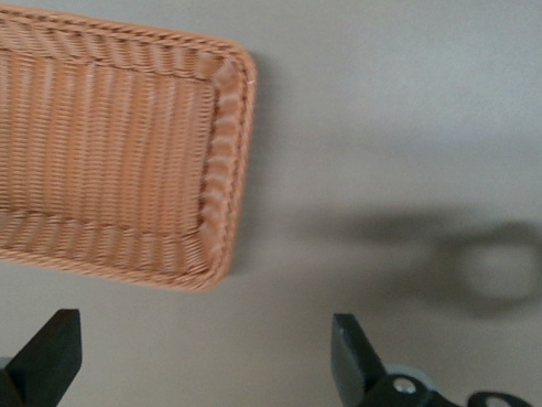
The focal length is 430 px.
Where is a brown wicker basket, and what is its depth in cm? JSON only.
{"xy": [60, 141], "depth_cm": 46.2}
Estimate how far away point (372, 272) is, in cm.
48.8
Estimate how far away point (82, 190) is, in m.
0.471
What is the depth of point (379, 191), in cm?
47.2
